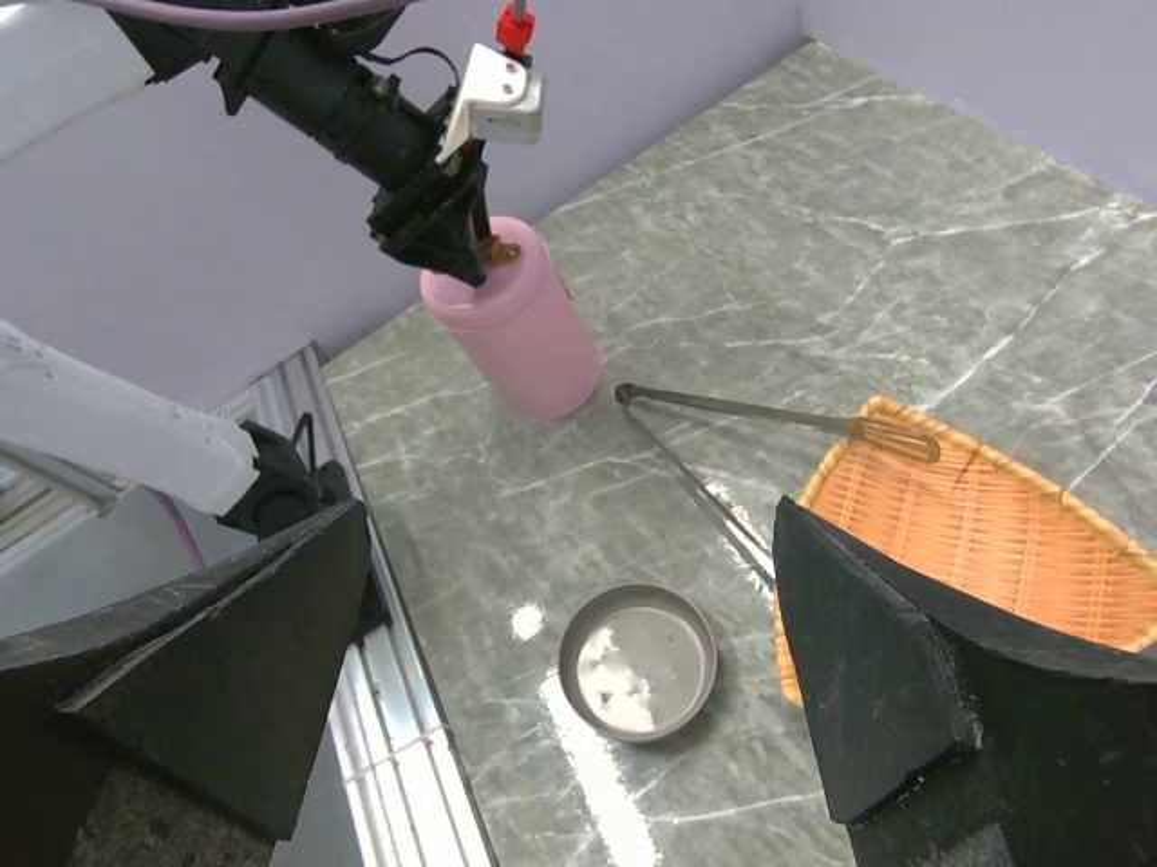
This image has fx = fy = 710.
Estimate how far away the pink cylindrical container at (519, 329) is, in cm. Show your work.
True size ≈ 9.9 cm
Edges: (473, 360), (567, 289)
Apparent size = √((567 - 473)² + (360 - 289)²) = 118 px
Distance from the camera = focal length × true size / apparent size = 710 × 9.9 / 118 = 59.6 cm
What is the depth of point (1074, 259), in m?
0.575
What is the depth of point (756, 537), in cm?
54.2
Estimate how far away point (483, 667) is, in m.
0.561
